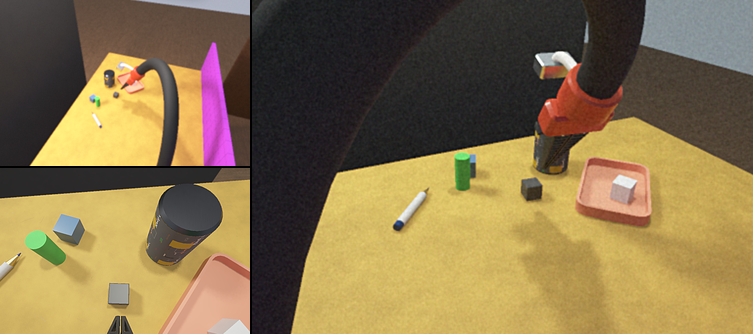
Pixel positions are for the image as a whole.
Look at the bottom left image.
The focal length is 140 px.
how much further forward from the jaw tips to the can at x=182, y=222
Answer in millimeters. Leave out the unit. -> 26
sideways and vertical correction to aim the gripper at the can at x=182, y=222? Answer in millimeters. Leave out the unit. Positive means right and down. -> (67, -100)
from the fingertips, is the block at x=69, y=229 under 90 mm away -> no
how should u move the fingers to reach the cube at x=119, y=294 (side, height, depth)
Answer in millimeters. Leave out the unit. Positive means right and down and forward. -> (-3, -1, 59)
